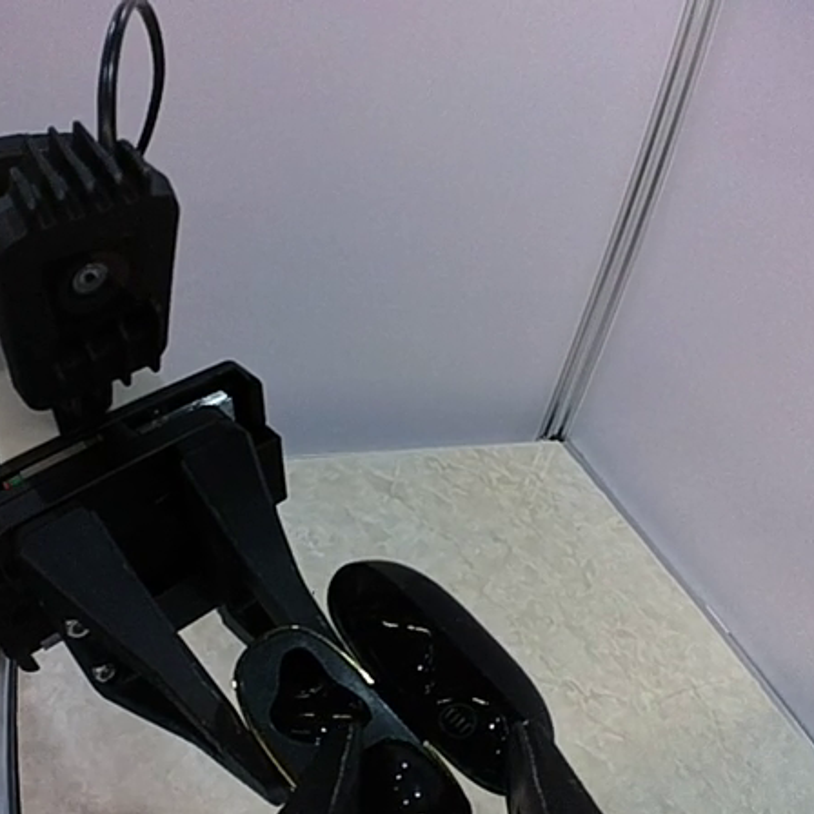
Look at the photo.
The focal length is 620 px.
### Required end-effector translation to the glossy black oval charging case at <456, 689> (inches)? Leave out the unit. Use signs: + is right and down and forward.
[0.1, -0.2, 0.4]

